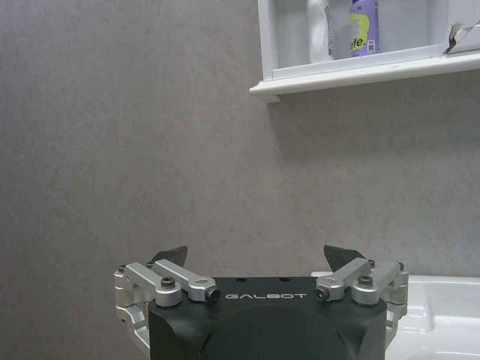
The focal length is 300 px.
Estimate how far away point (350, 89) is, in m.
0.564
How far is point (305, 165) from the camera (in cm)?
60.9
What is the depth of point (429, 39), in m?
0.502
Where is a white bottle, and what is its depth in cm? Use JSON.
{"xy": [313, 13], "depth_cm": 50.2}
